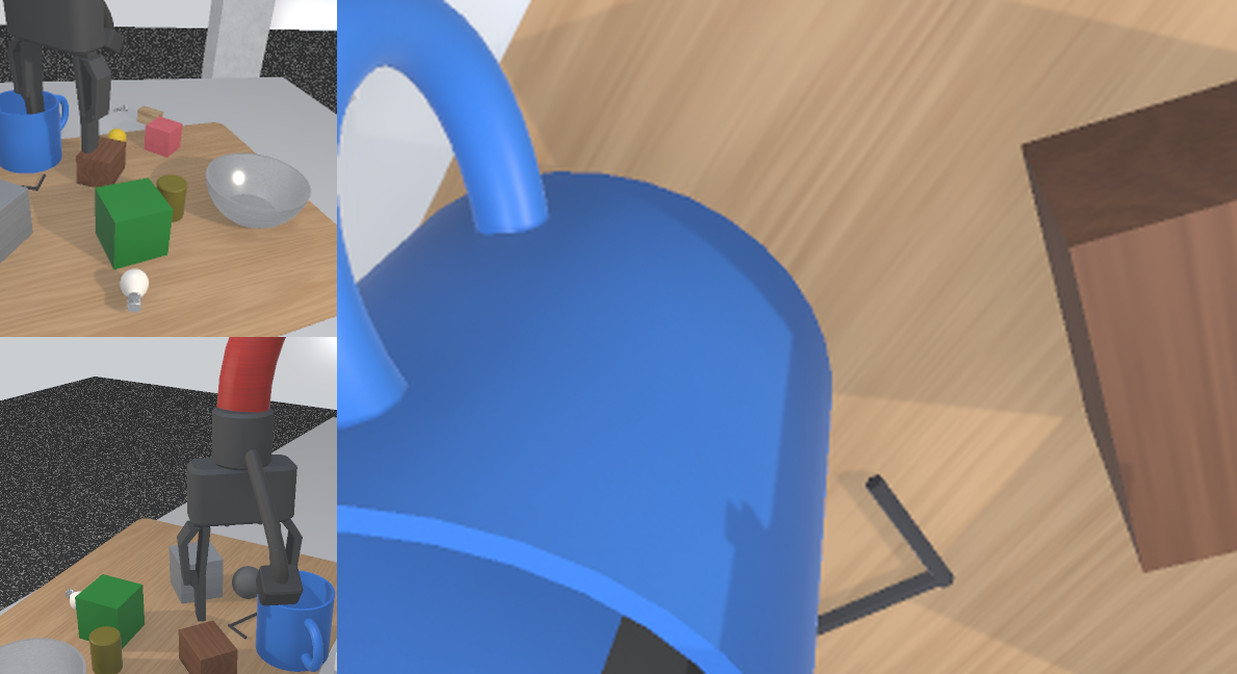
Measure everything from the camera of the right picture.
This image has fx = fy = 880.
- the spot at column 545, row 590 distance to camera (centimeters): 17.3
- viewer distance to the mug at column 504, row 431 (centimeters): 8.9
- Euclidean distance the spot at column 652, row 52 to the spot at column 1190, row 512 (centimeters): 10.5
- the hex key at column 903, row 587 distance to camera (centimeters): 18.5
- est. distance the hex key at column 903, row 587 to the spot at column 869, row 175 (centimeters): 9.1
- range to the spot at column 779, row 193 (centimeters): 14.4
